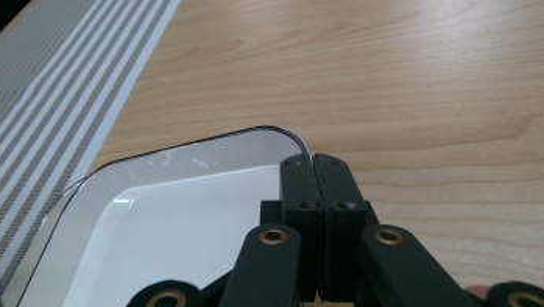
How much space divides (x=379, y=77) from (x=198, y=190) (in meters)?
0.126

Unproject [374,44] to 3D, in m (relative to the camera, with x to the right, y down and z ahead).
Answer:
(0.068, -0.072, 0.223)

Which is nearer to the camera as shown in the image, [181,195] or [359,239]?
[359,239]

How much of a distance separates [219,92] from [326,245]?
0.191m

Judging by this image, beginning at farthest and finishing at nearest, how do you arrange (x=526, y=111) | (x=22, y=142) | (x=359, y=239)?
1. (x=22, y=142)
2. (x=526, y=111)
3. (x=359, y=239)

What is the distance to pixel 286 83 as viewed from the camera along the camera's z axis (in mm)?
229

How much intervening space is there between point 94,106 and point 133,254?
0.563 ft

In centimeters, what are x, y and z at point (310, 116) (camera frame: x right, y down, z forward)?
(2.4, -2.3, 20.5)

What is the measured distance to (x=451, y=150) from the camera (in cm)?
16.1

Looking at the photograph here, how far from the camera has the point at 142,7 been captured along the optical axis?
0.384 metres

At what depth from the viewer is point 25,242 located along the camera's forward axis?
0.226 meters

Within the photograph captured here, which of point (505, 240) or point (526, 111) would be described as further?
point (526, 111)

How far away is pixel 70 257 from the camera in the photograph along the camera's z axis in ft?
0.597

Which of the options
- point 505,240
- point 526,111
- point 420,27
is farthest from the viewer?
point 420,27

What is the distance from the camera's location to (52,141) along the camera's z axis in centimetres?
28.7

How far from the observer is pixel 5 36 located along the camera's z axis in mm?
480

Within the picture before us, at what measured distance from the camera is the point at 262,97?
0.754 feet

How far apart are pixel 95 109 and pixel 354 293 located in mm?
280

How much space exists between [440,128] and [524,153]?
0.124 feet

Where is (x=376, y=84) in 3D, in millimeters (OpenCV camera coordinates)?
(63, -41, 202)

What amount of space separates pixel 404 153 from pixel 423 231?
4.2 cm

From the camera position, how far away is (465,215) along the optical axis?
0.142 m
